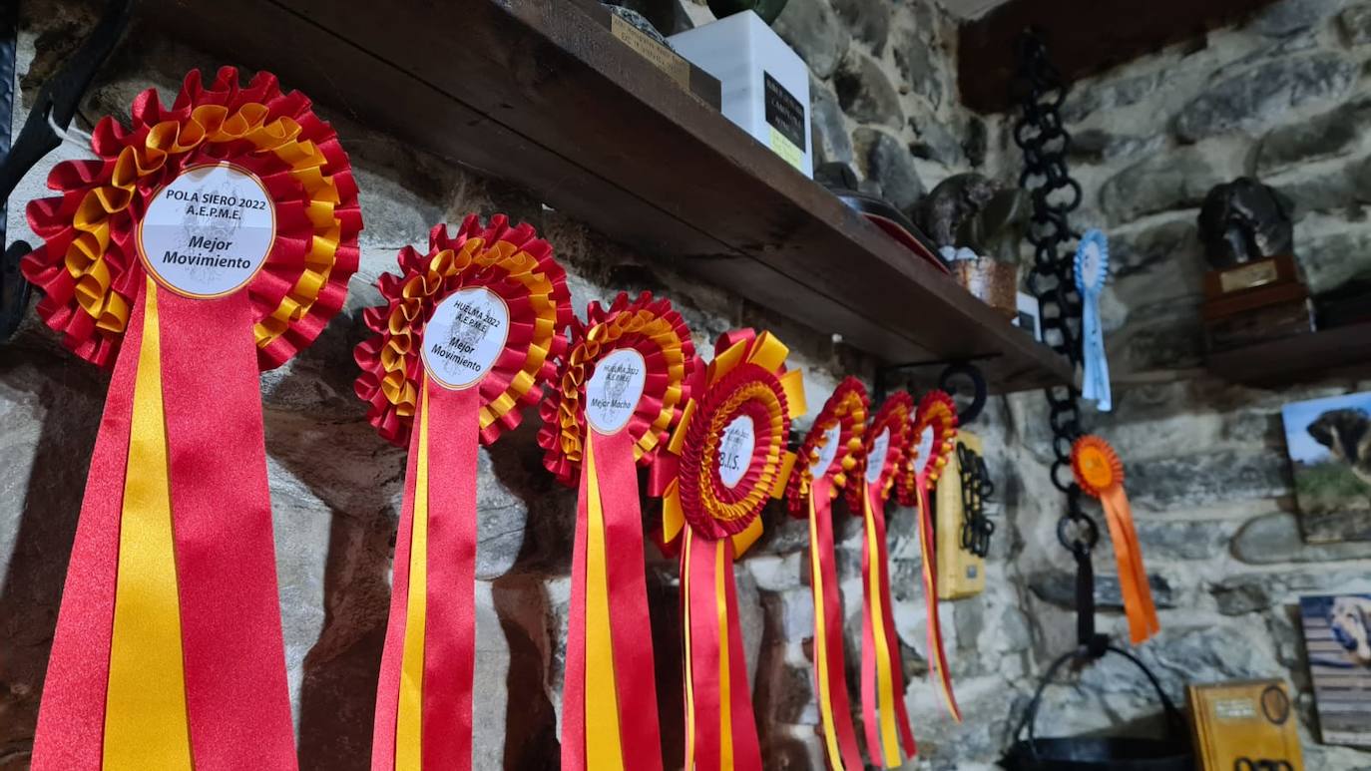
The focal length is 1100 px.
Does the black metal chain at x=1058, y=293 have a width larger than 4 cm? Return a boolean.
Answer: True
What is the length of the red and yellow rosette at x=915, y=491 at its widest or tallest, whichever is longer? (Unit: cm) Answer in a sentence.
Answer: The longest side of the red and yellow rosette at x=915, y=491 is approximately 38 cm.
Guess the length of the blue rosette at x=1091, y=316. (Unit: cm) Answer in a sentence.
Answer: The longest visible dimension of the blue rosette at x=1091, y=316 is 26 cm.
